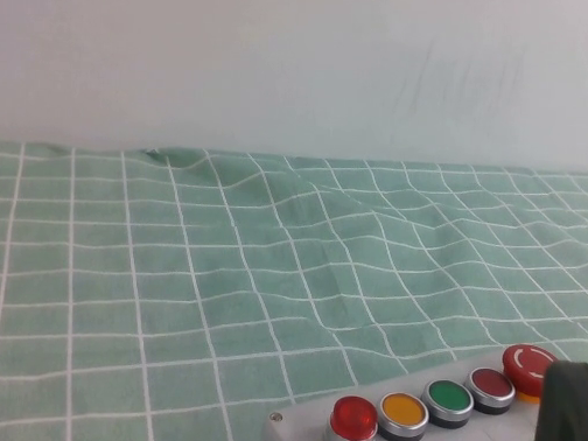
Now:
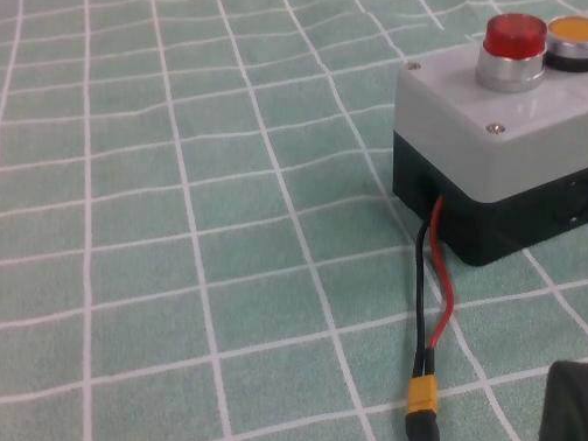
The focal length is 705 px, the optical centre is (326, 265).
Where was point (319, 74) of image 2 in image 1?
[206, 358]
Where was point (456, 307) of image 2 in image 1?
out of view
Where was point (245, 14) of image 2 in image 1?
[153, 273]
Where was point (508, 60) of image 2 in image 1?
[346, 440]
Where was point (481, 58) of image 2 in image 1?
[328, 426]
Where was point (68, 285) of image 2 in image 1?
out of view
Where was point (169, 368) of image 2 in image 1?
out of view
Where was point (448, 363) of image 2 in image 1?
out of view
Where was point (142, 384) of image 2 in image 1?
out of view
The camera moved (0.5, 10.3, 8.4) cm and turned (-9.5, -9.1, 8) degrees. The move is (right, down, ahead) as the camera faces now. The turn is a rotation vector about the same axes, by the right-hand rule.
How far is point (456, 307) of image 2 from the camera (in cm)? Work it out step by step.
Match in image 1: out of view, so can't triangulate
Depth ≈ 29.1 cm
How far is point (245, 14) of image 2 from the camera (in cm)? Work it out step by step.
Match in image 1: (153, 273)
Lens distortion: small
With the camera's turn undone = (153, 273) rotated by (9.5, 9.1, -8) degrees = (262, 173)
Parallax in y = 173 − 14 = 159 px
Pixels from centre = 173 − 265 = -92 px
Depth = (focal length × move down − pixels from centre × move ahead) / parallax = (705 × 10.3 − (-92) × 8.4) / 159 = (7261.5 − (-772.8)) / 159 = 8034.3 / 159 = 50.5 cm
